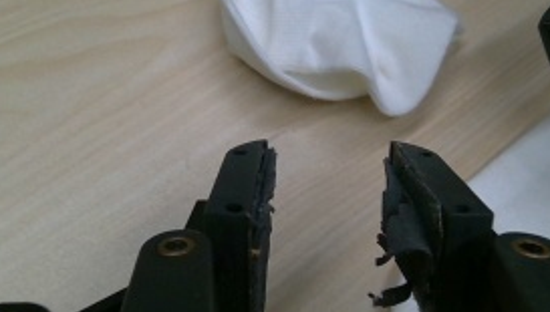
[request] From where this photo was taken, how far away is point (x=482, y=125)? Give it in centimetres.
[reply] Approximately 16.9 cm.
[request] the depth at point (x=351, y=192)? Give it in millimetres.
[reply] Close to 149 mm.
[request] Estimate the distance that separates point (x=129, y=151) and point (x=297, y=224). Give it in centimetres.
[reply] Roughly 6.0 cm in a straight line.
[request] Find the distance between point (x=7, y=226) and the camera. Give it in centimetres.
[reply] Somewhere near 13.1 cm.
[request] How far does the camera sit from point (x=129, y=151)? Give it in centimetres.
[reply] Somewhere near 14.7 cm.
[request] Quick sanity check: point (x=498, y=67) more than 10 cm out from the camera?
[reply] Yes
